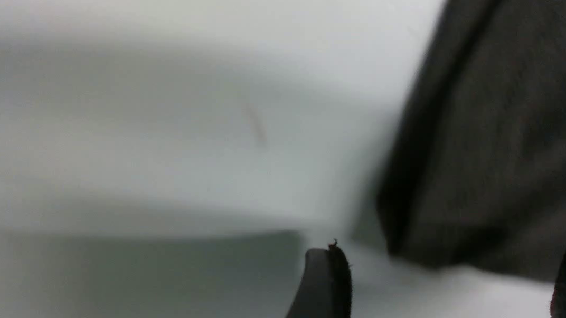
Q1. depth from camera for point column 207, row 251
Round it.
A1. 0.14 metres

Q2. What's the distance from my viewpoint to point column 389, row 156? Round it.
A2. 0.14 metres

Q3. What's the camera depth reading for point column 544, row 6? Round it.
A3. 0.14 metres

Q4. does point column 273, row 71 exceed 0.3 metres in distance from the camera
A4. no

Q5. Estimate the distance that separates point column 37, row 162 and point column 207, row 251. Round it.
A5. 0.05 metres

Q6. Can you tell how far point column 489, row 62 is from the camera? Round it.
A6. 0.14 metres

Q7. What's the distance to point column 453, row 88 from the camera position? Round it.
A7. 0.14 metres

